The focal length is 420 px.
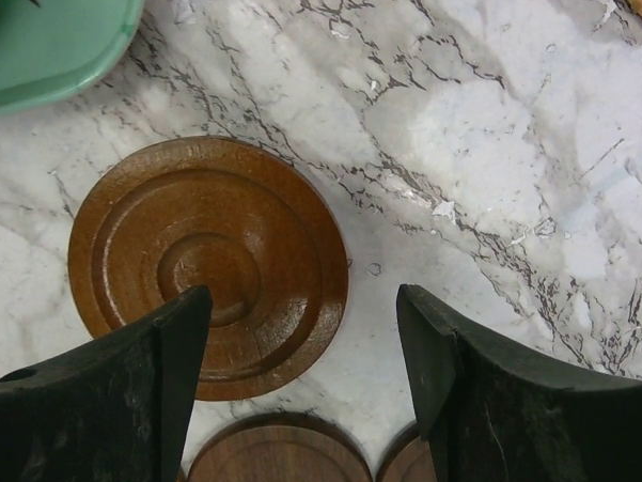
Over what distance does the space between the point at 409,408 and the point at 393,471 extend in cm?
3.2

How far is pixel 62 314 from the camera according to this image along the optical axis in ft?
0.59

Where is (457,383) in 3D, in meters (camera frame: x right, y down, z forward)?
(0.028, 0.029, 0.087)

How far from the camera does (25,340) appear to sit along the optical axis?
18.2 centimetres

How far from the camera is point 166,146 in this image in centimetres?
15.1

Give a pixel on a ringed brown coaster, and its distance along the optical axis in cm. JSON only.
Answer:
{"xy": [208, 249], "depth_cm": 16.5}

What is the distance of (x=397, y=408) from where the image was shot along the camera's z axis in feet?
0.64

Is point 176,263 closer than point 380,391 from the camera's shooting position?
Yes

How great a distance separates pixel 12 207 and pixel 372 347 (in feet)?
0.52

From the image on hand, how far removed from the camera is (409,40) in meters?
0.15

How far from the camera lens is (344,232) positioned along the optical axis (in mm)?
171

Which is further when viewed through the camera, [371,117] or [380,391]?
[380,391]

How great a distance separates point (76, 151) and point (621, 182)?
215 millimetres

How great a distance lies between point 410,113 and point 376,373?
113mm

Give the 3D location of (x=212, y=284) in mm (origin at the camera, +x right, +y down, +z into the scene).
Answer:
(-44, 18, 169)

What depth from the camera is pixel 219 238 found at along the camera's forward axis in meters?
0.16

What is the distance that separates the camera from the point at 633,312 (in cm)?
18.4
